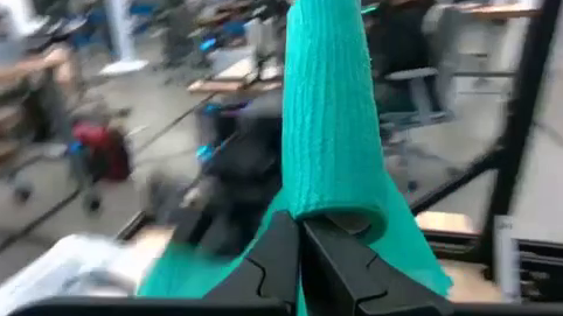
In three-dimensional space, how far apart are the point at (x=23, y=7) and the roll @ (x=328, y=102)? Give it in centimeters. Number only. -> 464.2
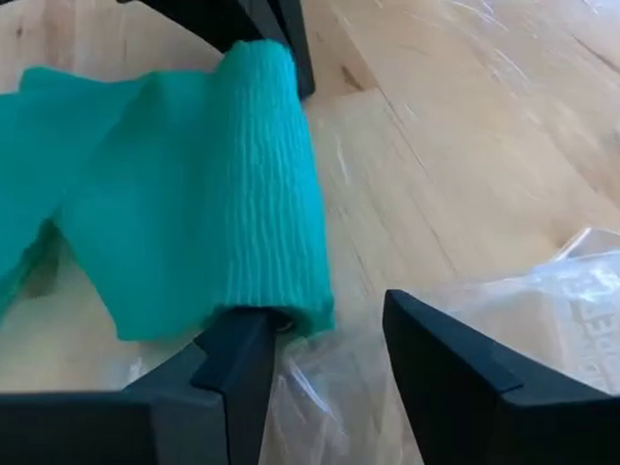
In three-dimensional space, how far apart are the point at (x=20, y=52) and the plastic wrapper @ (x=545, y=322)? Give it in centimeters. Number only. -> 26.7
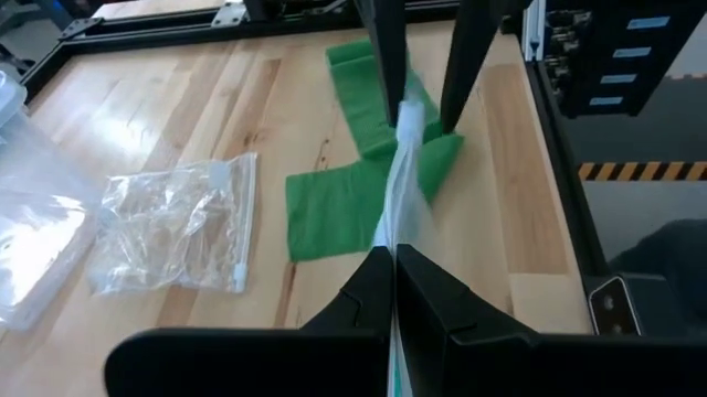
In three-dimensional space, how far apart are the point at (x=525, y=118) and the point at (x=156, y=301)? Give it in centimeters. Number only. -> 40.2
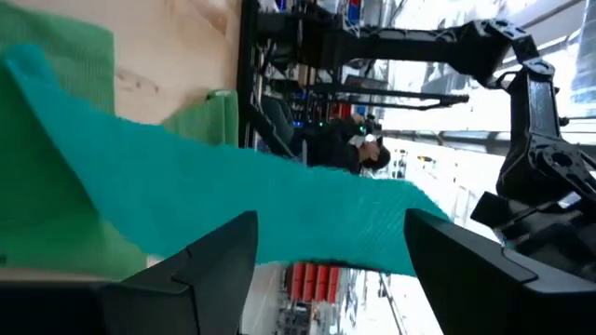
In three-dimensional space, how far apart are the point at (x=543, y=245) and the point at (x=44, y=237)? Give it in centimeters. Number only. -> 31.9
